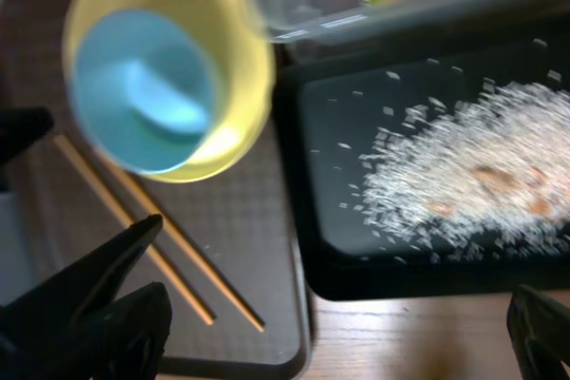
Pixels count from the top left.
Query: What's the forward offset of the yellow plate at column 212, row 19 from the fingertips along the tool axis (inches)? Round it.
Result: 9 inches along the approach axis.
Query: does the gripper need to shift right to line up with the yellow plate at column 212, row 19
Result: No.
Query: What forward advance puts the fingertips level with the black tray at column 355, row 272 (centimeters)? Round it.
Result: Roughly 18 centimeters.
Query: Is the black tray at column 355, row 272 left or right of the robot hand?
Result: Looks like right.
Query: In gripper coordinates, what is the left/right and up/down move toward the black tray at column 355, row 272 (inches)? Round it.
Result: The gripper should go 1 inch right and 5 inches down.
